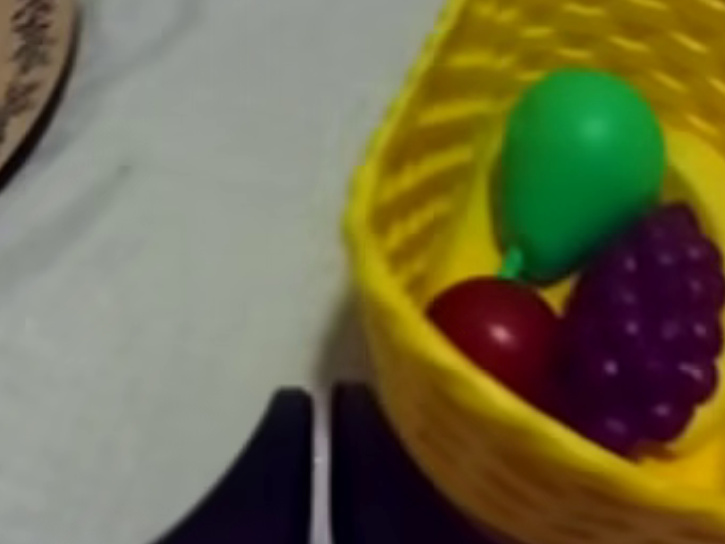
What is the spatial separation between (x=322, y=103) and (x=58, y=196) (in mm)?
118

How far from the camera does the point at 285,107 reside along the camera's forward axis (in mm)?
344

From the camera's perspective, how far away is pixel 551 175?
0.927ft

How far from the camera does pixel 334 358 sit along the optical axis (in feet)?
0.939

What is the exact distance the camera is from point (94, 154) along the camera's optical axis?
321mm

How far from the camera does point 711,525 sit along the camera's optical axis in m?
0.166

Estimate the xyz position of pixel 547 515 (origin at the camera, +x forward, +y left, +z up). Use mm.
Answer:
(198, -46, -62)

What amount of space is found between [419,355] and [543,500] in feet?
0.165

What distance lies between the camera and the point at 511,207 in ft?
0.974

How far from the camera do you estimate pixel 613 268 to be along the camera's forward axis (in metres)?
0.257

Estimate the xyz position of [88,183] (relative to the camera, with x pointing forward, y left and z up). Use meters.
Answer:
(0.312, 0.108, 0.034)

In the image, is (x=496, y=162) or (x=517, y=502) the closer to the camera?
(x=517, y=502)

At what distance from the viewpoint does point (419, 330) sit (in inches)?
7.06

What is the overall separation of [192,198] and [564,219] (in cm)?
14.0

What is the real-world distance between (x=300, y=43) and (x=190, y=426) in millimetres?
187

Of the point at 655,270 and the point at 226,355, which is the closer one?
the point at 655,270

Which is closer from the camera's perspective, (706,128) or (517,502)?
(517,502)
